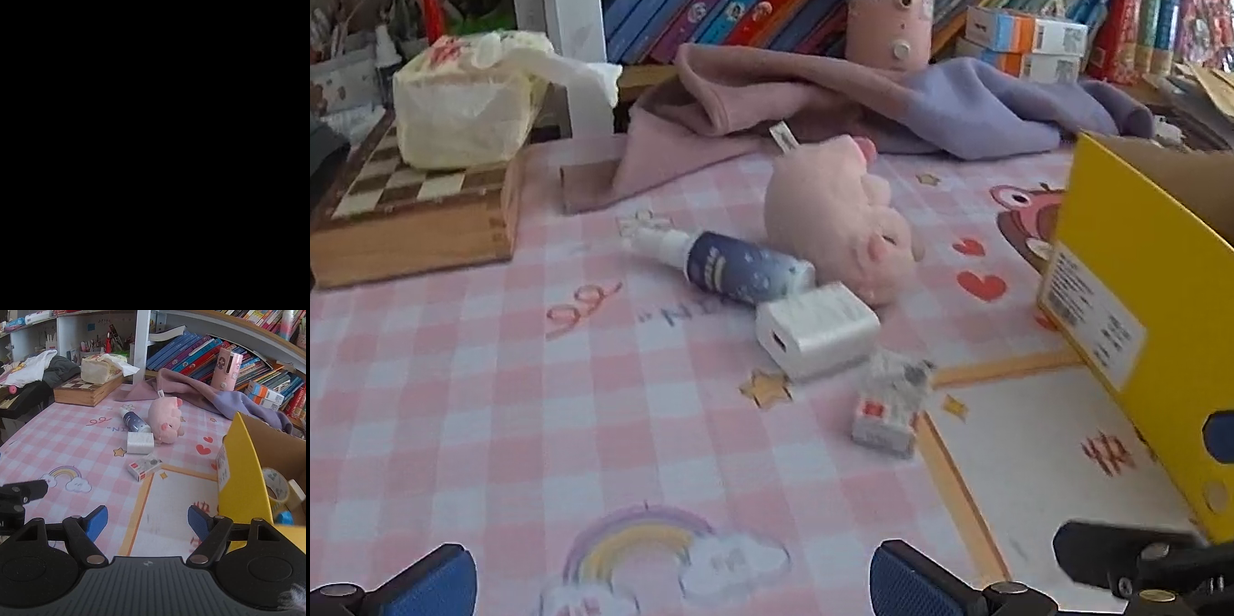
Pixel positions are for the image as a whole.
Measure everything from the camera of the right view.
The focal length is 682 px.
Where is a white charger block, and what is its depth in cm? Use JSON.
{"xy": [816, 328], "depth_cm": 32.9}
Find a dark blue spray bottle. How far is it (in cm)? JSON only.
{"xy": [734, 265], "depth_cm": 37.2}
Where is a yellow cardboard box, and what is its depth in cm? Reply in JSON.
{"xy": [1194, 333], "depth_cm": 25.1}
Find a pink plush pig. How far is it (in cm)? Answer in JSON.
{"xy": [834, 224], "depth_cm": 35.9}
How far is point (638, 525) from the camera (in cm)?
27.9
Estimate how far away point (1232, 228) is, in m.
0.361
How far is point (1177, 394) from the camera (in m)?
0.268
